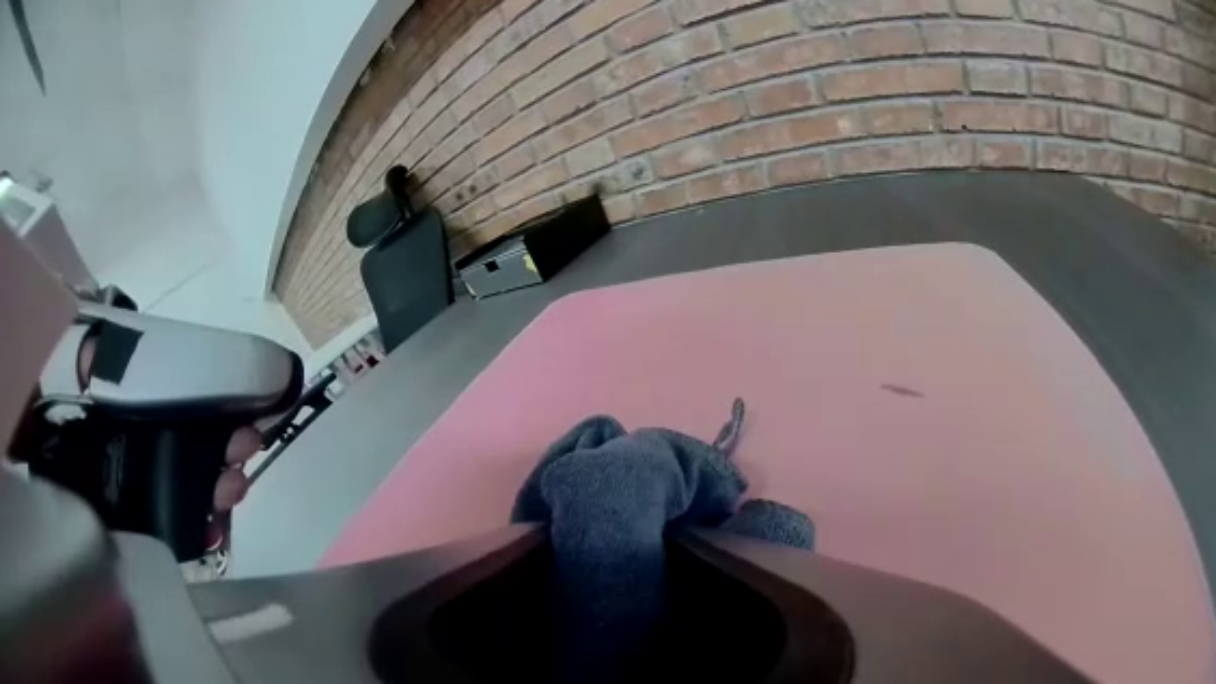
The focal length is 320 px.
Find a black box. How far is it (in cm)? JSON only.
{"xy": [531, 255], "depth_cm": 48.1}
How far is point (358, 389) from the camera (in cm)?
45.2
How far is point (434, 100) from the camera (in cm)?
61.1
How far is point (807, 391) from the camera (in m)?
0.15
